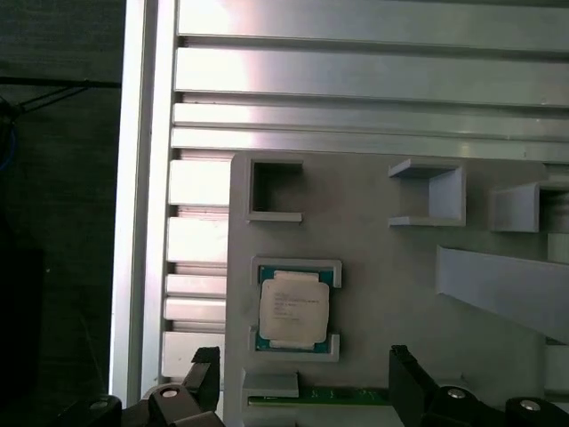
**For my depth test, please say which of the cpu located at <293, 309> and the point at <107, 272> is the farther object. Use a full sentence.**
Of the two, the cpu located at <293, 309> and the point at <107, 272>, the farther is the point at <107, 272>.

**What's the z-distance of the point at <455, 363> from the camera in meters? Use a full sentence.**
The distance between the lens and the point at <455, 363> is 0.237 m.

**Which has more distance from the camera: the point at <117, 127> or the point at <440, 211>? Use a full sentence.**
Of the point at <440, 211> and the point at <117, 127>, the more remote from the camera is the point at <117, 127>.

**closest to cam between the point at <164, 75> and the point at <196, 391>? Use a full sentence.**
Of the point at <164, 75> and the point at <196, 391>, the shallower in depth is the point at <196, 391>.

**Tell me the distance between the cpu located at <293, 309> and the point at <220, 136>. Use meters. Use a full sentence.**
Between the cpu located at <293, 309> and the point at <220, 136>, the distance is 0.127 m.

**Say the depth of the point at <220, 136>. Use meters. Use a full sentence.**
The distance between the lens and the point at <220, 136> is 0.247 m.

